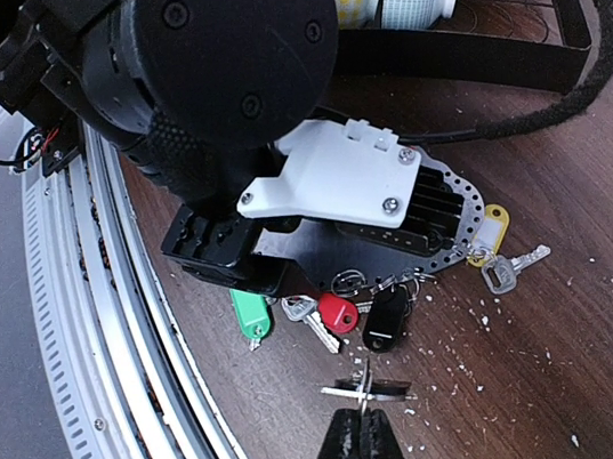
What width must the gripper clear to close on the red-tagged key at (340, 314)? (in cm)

2.7 cm.

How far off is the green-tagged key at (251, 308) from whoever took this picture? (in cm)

26.0 cm.

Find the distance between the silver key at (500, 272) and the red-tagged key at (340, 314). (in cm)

11.0 cm.

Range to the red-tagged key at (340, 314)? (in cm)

24.9 cm.

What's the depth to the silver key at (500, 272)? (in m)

0.245 m.

